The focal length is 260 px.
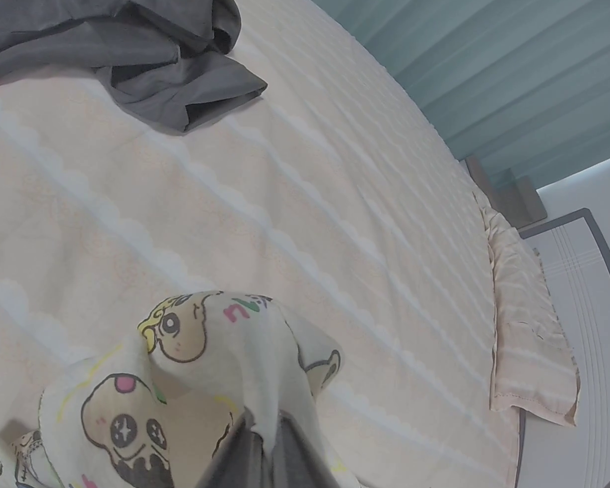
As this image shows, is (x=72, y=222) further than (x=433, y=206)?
No

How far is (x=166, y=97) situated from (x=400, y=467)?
416mm

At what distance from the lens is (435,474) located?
245 millimetres

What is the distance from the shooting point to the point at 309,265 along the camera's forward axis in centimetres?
22.4

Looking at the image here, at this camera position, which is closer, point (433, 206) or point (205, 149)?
point (205, 149)

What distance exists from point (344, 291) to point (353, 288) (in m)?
0.01

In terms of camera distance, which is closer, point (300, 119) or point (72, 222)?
point (72, 222)

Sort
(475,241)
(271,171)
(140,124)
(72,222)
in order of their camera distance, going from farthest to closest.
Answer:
1. (475,241)
2. (271,171)
3. (140,124)
4. (72,222)

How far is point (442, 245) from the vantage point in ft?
1.53

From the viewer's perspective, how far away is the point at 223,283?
0.548 ft

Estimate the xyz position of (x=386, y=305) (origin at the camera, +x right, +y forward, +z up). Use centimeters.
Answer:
(9.2, 27.8, -6.6)

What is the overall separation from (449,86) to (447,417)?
131.5 cm

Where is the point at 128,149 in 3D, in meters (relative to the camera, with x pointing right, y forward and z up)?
(-0.125, 0.157, 0.073)

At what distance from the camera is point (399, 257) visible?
0.33m

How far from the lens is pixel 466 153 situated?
1.28m

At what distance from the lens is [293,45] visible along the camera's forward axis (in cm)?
41.8

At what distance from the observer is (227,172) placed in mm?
205

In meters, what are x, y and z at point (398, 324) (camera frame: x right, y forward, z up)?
(0.110, 0.282, -0.089)

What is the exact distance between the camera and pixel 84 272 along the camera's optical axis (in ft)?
0.37

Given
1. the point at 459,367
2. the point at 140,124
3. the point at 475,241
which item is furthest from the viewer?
the point at 475,241

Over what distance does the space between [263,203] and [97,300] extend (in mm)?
146

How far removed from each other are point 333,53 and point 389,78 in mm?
371

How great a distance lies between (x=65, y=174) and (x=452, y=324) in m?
0.51
